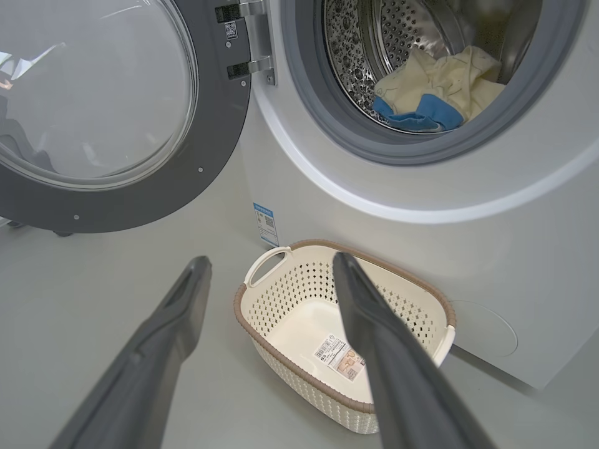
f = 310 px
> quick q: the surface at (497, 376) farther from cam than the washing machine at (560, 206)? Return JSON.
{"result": true}
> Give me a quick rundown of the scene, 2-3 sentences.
A white front-loading washing machine stands with its round door swung open, and there is some cream and blue fabric in the metal drum. An off-white perforated basket with a brown rim sits on the grey floor in front of it. Two dark gripper fingers reach in from the bottom of the view.
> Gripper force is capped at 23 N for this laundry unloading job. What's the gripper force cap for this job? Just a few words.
23 N
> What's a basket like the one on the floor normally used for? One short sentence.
It's normally used for holding and carrying laundry.
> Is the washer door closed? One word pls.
No
